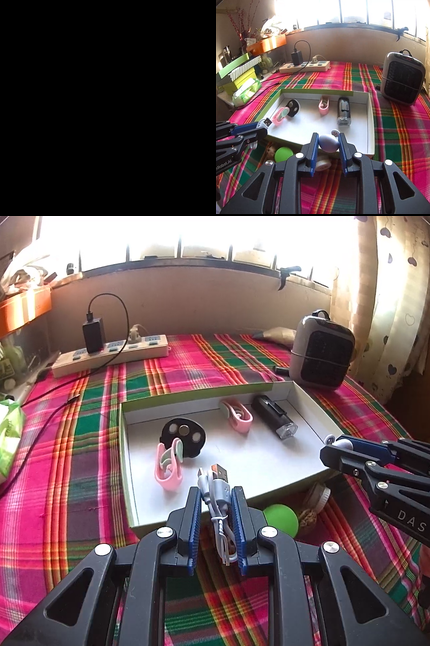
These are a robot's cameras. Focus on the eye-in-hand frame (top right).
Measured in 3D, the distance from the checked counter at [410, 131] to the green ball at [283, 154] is 26.2cm.
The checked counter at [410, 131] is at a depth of 15.9cm.
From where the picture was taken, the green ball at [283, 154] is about 13.9cm away.
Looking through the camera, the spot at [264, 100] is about 30.8cm away.
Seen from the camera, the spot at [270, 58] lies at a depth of 50.1cm.
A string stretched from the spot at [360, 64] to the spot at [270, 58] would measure 51.4cm.
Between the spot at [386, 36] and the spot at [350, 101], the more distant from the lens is the spot at [386, 36].
